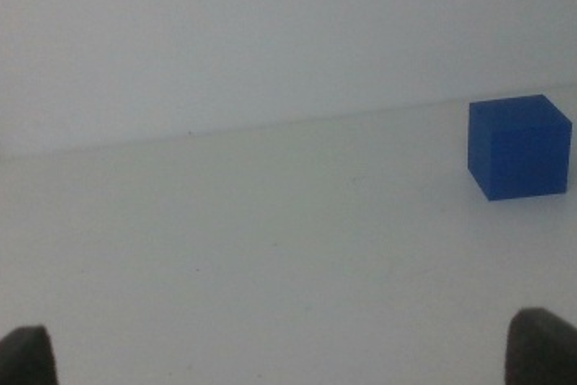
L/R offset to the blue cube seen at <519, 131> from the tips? right by 0.159m
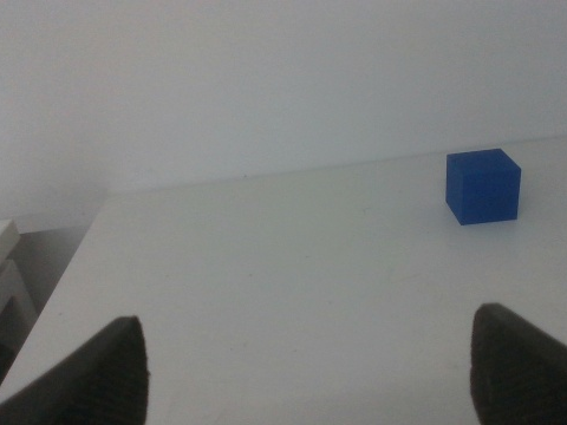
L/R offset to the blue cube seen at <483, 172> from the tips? right by 0.161m
